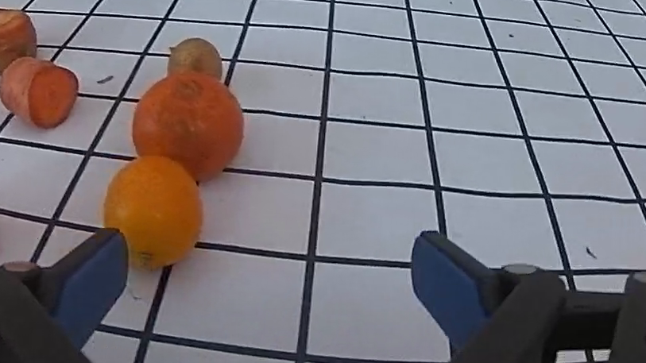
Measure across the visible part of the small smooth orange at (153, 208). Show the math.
Real size: about 3.5 cm
Opposite edges: (122, 168), (187, 253)
Apparent size = sqrt((187 - 122)^2 + (253 - 168)^2) = 107 px
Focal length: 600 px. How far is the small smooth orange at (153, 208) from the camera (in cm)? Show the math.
Depth = focal length * real size / apparent size = 600 * 3.5 / 107 = 19.6 cm
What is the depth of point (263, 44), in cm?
32.4
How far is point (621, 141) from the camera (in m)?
0.260
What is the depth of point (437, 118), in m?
0.274
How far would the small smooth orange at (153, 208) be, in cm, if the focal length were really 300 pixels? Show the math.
Depth = focal length * real size / apparent size = 300 * 3.5 / 107 = 9.8 cm
